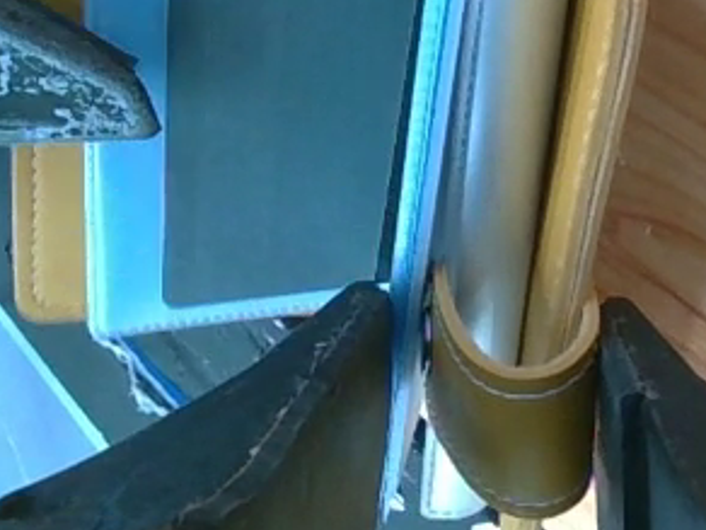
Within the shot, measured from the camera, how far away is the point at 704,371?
17.0cm

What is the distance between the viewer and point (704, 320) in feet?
0.546

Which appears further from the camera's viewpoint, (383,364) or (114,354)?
(114,354)

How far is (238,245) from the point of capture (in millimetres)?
176

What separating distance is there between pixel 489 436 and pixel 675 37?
2.76 inches

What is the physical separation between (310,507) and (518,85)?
5.1 centimetres

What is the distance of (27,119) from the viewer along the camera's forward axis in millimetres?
160

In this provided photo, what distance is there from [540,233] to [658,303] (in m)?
0.058

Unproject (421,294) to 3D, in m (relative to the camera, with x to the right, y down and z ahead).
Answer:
(0.010, 0.004, 0.138)

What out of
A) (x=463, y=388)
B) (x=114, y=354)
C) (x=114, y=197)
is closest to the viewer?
(x=463, y=388)

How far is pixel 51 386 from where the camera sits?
17.16 inches

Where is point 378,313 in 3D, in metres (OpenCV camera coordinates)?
(0.004, 0.006, 0.135)

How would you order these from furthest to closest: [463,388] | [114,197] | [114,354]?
[114,354], [114,197], [463,388]

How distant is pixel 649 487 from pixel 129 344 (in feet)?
0.991

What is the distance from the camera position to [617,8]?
0.367 ft

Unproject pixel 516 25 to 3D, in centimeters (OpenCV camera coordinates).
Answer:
(1.8, -2.7, 11.4)

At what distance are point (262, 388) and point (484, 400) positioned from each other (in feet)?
0.107

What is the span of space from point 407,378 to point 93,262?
2.36 inches

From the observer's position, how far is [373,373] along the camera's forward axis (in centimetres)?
13.0

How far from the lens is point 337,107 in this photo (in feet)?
0.545

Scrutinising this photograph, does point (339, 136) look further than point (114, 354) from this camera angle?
No

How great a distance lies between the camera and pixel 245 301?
0.594ft
